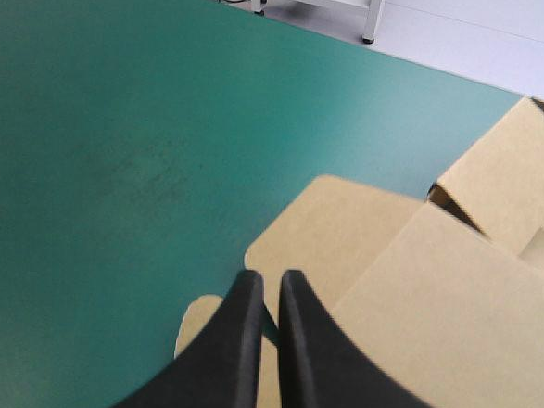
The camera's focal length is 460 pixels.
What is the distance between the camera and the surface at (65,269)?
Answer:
Close to 455 millimeters.
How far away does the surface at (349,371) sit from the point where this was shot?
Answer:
I'd estimate 76 millimeters.
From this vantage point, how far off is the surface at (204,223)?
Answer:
495 millimeters or so.
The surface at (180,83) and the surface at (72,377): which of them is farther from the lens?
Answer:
The surface at (180,83) is the more distant one.
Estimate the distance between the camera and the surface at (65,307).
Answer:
Roughly 432 millimeters.
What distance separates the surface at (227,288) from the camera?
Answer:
That's 450 millimeters.
